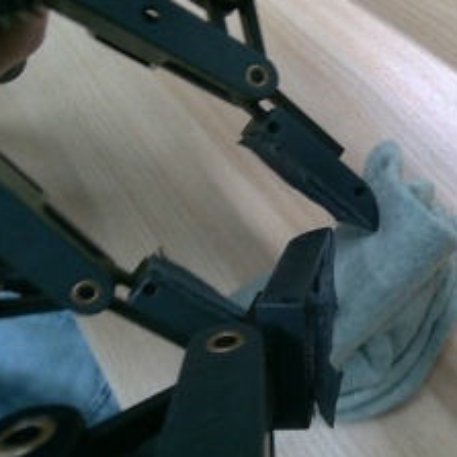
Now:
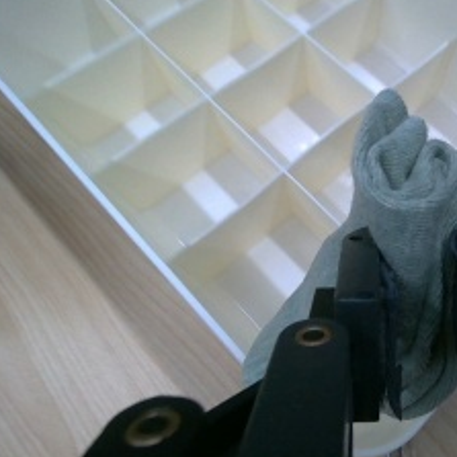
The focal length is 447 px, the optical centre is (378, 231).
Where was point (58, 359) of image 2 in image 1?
[413, 136]
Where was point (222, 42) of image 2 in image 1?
out of view
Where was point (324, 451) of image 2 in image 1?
on the gripper
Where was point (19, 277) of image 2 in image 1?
[347, 61]
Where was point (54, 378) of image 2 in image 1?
[413, 156]
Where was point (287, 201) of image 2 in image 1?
out of view
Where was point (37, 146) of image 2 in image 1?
out of view
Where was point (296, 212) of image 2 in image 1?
out of view
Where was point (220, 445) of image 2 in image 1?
on the gripper
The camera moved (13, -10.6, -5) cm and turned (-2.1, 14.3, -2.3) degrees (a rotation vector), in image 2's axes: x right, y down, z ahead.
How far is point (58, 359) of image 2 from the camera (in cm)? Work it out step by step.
Same point in image 1: (413, 136)
Lens distortion: small
Without the rotation = (413, 136) rotated by (2.1, -14.3, 2.3) degrees = (305, 117)
Shift in x = 305 − 58 = 247 px
Pixels from centre = 305 − 378 = -73 px
Depth = (focal length × move right − pixels from centre × move ahead) / shift = (447 × 13 − (-73) × (-5)) / 247 = (5811 − 365) / 247 = 5446 / 247 = 22.0 cm
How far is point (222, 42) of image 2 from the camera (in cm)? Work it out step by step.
Same point in image 1: out of view, so can't triangulate
Depth by eye ≈ 27.8 cm
